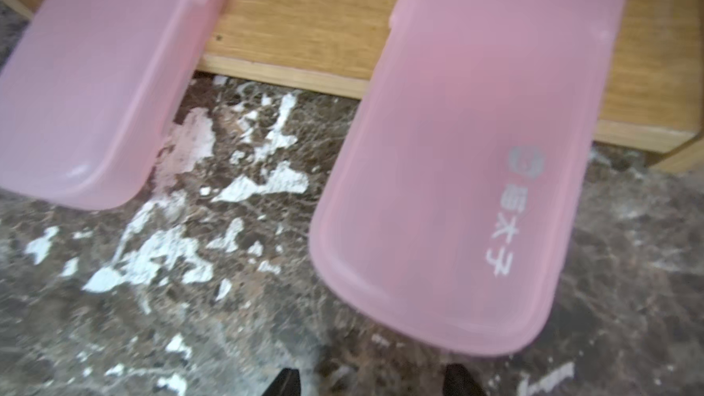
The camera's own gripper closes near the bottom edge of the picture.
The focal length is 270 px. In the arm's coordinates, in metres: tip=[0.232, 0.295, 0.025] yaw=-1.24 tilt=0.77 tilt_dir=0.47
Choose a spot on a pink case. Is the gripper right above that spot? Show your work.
Pink case: pixel (523, 59)
Going straight down, the gripper lands at: (372, 376)
Offset right in the image ~ 0.057 m
Offset up in the image ~ 0.102 m
Image right, in the arm's axes = (cos(yaw), sin(yaw)) = (cos(-1.24), sin(-1.24)) = (0.325, -0.946)
Image up, in the arm's axes = (-sin(yaw), cos(yaw)) = (0.946, 0.325)
Move = offset right * image right + offset up * image up = 0.057 * (0.325, -0.946) + 0.102 * (0.946, 0.325) = (0.115, -0.021) m
Goal = tip + move = (0.232, 0.295) + (0.115, -0.021) = (0.347, 0.274) m
Distance to move = sqrt(0.115**2 + (-0.021)**2) = 0.117 m
Lined up (within 0.02 m)? 0.117 >= 0.02, so no
